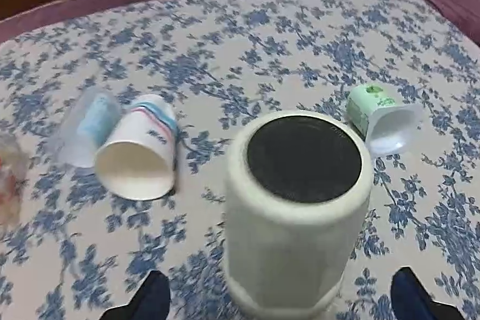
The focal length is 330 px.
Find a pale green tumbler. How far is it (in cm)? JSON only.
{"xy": [366, 106], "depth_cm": 31.8}
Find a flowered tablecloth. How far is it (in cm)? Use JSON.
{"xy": [472, 196], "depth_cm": 31.4}
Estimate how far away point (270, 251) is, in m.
0.152
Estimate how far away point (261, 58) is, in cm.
43.9
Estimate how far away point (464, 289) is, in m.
0.251
